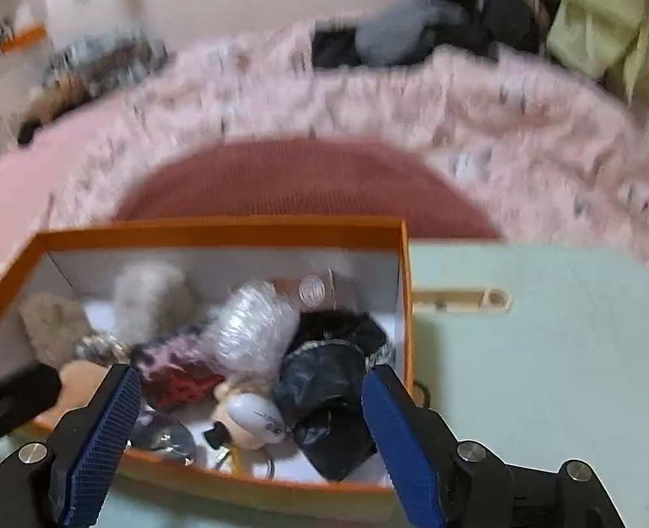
(1) Please report the distance between the lens and the spot at (4, 2).
Solution: 36.5in.
(2) Locate a mint lap table and estimate the distance from the camera (inches).
Solution: (577, 353), 8.1in
